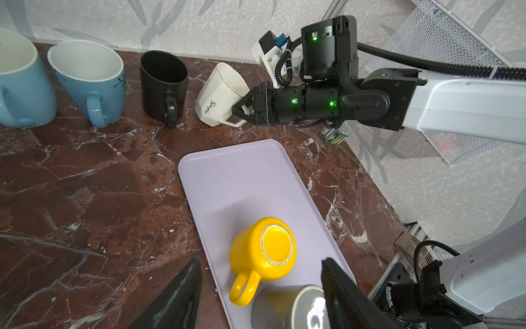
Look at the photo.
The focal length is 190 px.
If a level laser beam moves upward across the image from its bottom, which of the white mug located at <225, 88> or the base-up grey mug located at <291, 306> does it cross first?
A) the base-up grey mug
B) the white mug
A) the base-up grey mug

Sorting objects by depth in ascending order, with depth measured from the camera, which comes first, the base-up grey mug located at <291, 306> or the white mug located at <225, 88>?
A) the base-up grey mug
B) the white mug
A) the base-up grey mug

